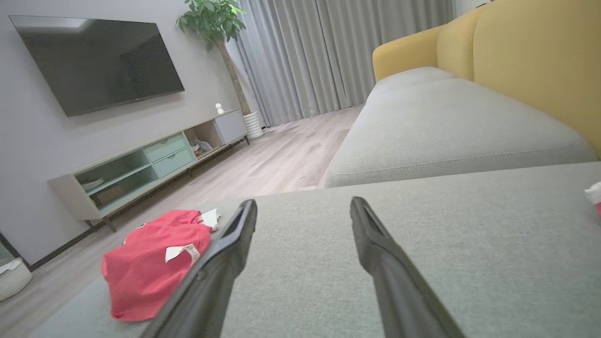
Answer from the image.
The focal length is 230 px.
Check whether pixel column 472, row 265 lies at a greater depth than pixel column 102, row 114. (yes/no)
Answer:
No.
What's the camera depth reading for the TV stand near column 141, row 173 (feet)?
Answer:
6.7
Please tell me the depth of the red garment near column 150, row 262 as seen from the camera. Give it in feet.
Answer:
1.0
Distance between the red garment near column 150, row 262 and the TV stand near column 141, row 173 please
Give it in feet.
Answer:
7.1
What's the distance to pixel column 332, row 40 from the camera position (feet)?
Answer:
10.4
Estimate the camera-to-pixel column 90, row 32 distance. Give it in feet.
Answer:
6.0
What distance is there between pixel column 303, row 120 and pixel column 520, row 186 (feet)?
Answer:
11.4
